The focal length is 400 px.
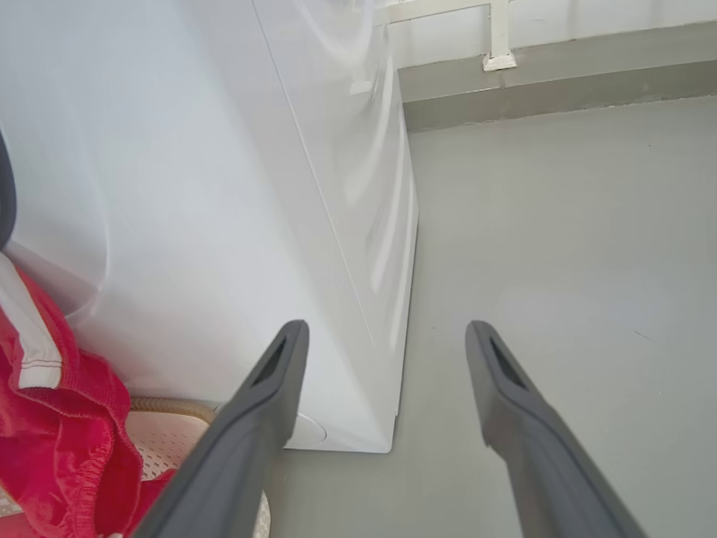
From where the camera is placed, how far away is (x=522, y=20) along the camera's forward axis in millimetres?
945

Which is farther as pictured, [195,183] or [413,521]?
[413,521]

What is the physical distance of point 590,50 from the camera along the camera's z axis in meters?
0.903

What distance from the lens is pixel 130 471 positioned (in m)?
0.319

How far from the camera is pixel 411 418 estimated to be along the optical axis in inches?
17.30

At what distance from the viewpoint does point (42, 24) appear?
14.7 centimetres

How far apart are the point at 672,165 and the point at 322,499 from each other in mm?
743

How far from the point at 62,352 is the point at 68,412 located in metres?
0.052

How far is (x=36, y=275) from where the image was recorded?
0.948ft

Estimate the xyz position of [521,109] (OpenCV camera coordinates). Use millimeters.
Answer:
(362, -355, 870)

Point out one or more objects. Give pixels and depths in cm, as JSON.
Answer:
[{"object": "low grey kerb", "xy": [634, 86], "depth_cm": 81.1}]

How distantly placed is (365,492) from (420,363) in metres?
0.156

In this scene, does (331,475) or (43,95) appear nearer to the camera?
(43,95)

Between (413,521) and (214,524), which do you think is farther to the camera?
(413,521)

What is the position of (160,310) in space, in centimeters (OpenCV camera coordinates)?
(-13.1, 2.8, 26.8)

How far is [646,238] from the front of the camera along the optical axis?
0.546 metres

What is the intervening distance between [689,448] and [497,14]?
853 mm

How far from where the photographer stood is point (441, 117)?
90.3 cm
